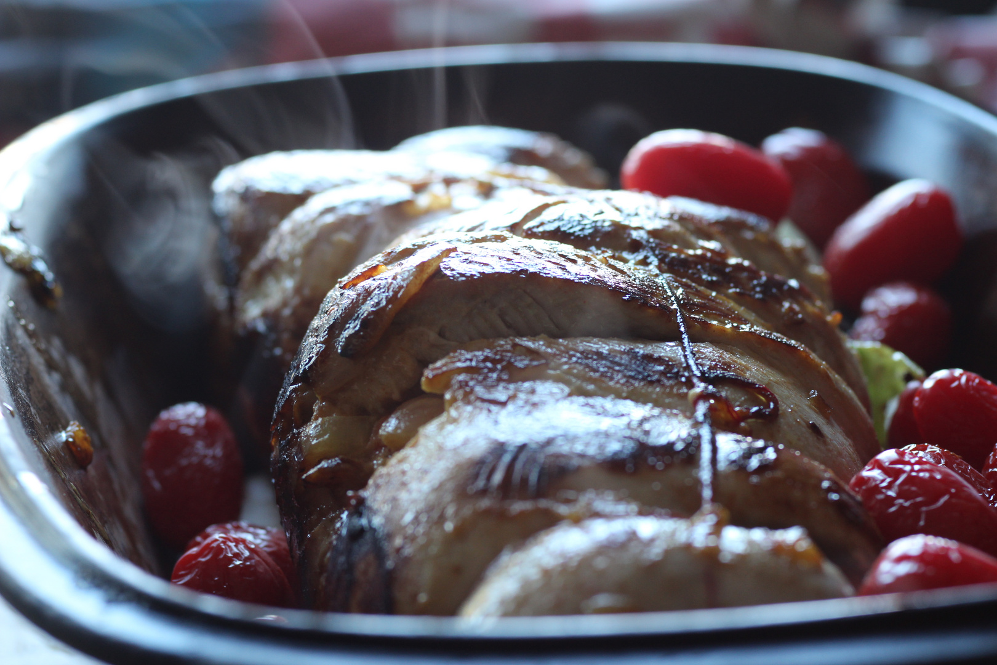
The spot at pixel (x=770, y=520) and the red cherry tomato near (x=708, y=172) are 131 millimetres apart.
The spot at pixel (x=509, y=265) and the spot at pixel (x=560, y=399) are 23 millimetres apart.
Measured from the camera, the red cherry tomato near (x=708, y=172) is 255 millimetres away.
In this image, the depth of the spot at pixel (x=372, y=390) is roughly 159 millimetres.
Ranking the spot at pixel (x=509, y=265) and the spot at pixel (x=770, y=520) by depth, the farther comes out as the spot at pixel (x=509, y=265).
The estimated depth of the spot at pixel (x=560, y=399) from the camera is 146 millimetres.
